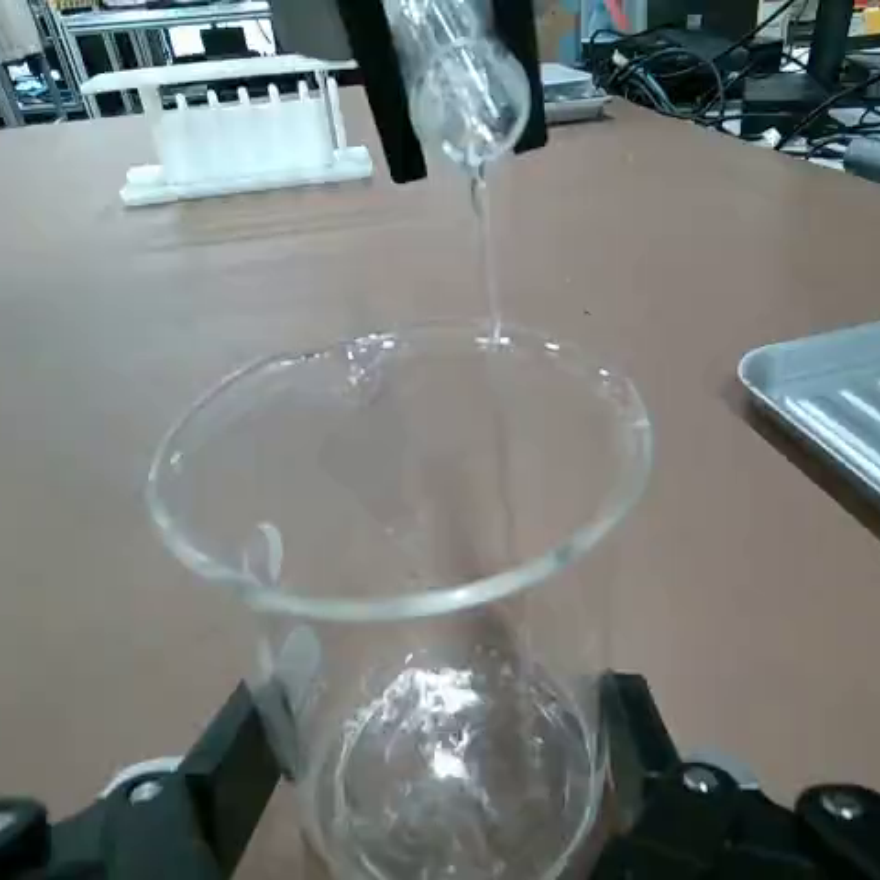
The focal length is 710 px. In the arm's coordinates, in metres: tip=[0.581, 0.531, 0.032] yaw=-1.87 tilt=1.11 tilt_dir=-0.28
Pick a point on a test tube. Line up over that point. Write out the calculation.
Test tube: at (459, 83)
Spot straight below the gripper: (457, 749)
Gap right in the image ≈ 0.008 m
Gap up in the image ≈ 0.078 m
Image right, in the arm's axes = (cos(yaw), sin(yaw)) = (cos(-1.87), sin(-1.87)) = (-0.295, -0.956)
Image up, in the arm's axes = (-sin(yaw), cos(yaw)) = (0.956, -0.295)
Move = gap right × image right + gap up × image up = 0.008 × (-0.295, -0.956) + 0.078 × (0.956, -0.295) = (0.072, -0.031) m
Target = tip + move = (0.581, 0.531) + (0.072, -0.031) = (0.653, 0.500) m
Length of the move = √(0.072² + (-0.031)²) = 0.078 m
Lined up already (within 0.02 m)? 0.078 ≥ 0.02, so no
